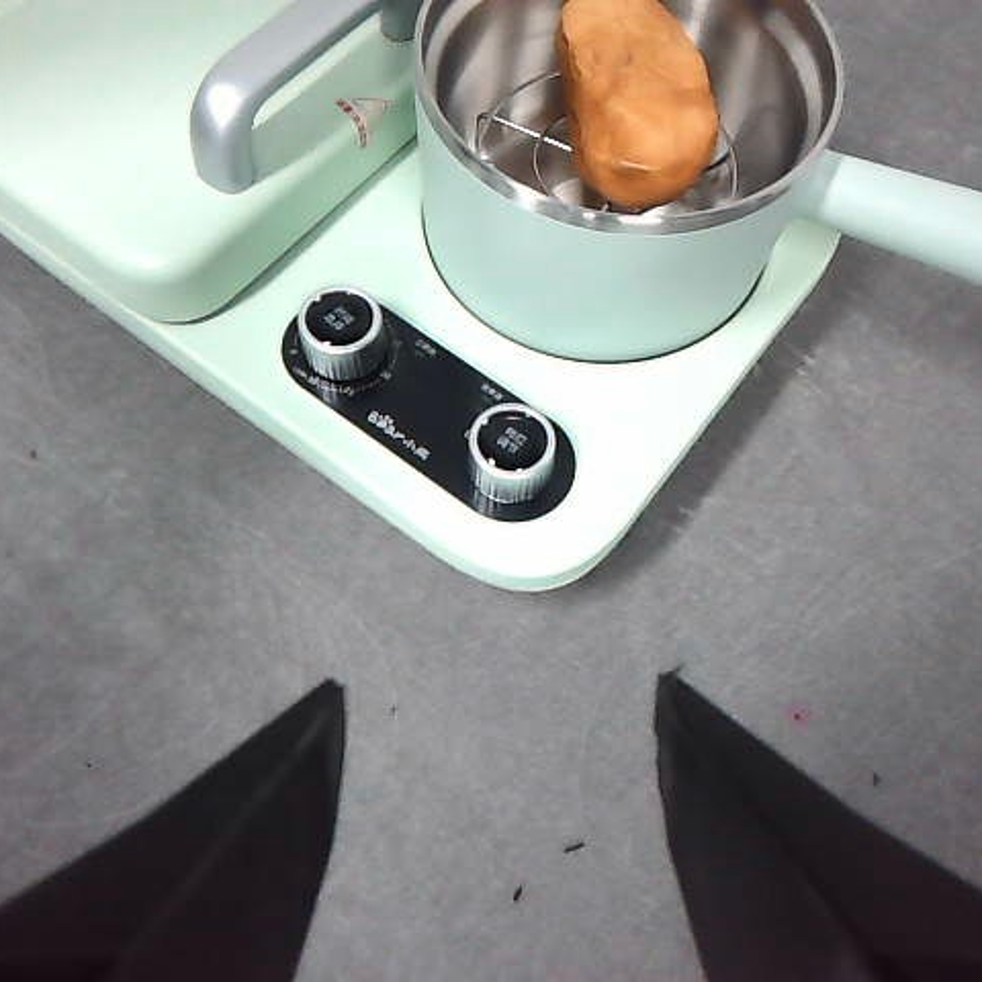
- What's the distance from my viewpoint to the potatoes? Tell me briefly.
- Its depth is about 335 mm.
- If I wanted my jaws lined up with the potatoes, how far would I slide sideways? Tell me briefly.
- Looks like 51 mm right.
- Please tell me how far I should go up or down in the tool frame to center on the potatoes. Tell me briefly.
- Roughly 83 mm up.
